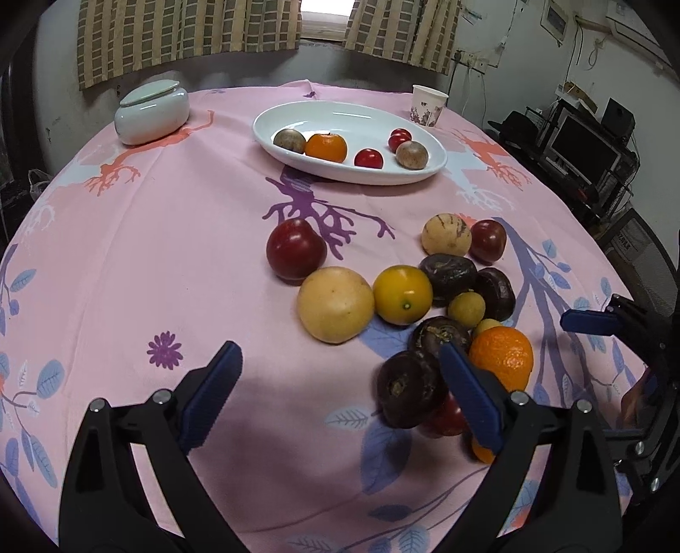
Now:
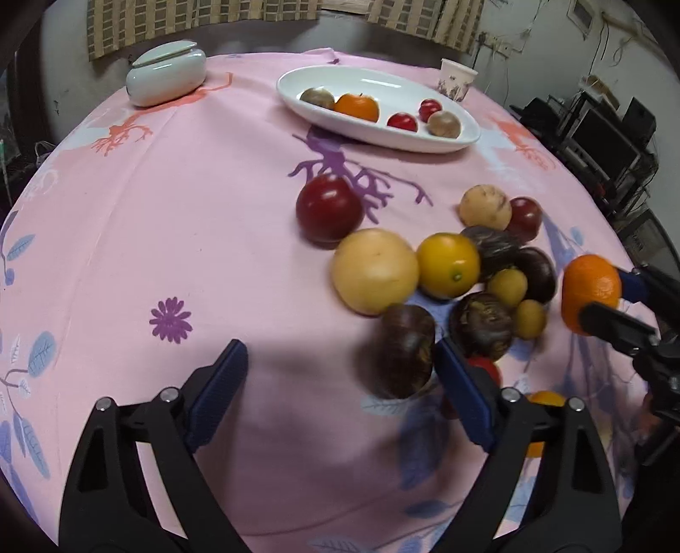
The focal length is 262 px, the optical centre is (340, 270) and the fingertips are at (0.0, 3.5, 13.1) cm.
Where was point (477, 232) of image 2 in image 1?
[435, 261]
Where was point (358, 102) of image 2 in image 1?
[327, 141]
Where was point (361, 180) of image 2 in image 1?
[326, 219]
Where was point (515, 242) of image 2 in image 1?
[469, 268]
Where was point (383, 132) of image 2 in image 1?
[349, 171]
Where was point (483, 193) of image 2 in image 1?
[441, 223]
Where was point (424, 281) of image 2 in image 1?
[380, 311]
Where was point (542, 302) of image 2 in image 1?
[500, 320]
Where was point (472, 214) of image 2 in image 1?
[433, 242]
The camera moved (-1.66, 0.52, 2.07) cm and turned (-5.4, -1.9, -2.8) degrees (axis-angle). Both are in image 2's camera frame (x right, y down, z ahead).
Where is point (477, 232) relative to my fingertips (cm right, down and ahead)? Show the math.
Same point in image 1: (435, 261)
Lens distortion: too large to triangulate
Depth ≈ 15.7 cm
Right of the camera ≈ 9.2 cm
Down from the camera ≈ -2.5 cm
Offset = (right, down, depth) - fingertips = (9.2, -2.5, 15.7) - (0.0, 3.5, 13.1) = (9.2, -6.0, 2.6) cm
If I closed now, would that point be between the fingertips? no
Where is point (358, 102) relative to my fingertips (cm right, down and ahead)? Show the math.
Same point in image 1: (327, 141)
Lens distortion: too large to triangulate
Depth ≈ 21.3 cm
Right of the camera ≈ 1.8 cm
Down from the camera ≈ -16.0 cm
Offset = (right, down, depth) - fingertips = (1.8, -16.0, 21.3) - (0.0, 3.5, 13.1) = (1.8, -19.5, 8.2) cm
If I closed now, would that point be between the fingertips? no
